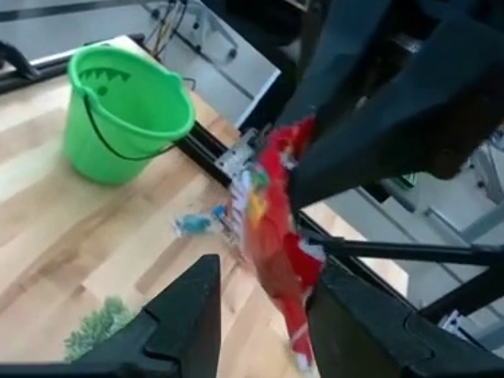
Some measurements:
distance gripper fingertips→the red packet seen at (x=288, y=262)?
~0.3 inches
